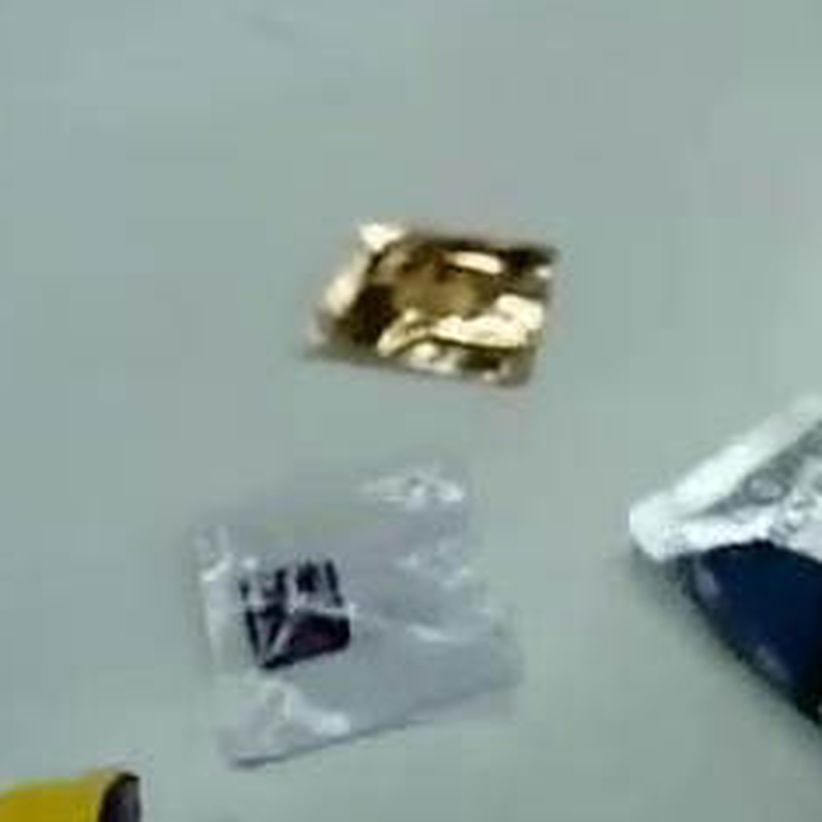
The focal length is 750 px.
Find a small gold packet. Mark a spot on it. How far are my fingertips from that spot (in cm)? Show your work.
Where the fingertips would meet: at (464, 748), depth ≈ 12.4 cm
Small gold packet: at (431, 302), depth ≈ 21.8 cm
Forward = object depth − fingertip depth = 21.8 − 12.4 = 9.4 cm
Right of the fingertips ≈ -1.2 cm
Down from the fingertips ≈ -9.8 cm
Total distance = √(forward² + right² + down²) = √(9.4² + (-1.2)² + (-9.8)²) = 13.6 cm
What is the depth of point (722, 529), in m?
0.173
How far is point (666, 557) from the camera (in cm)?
16.7
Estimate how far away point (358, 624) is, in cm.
15.8
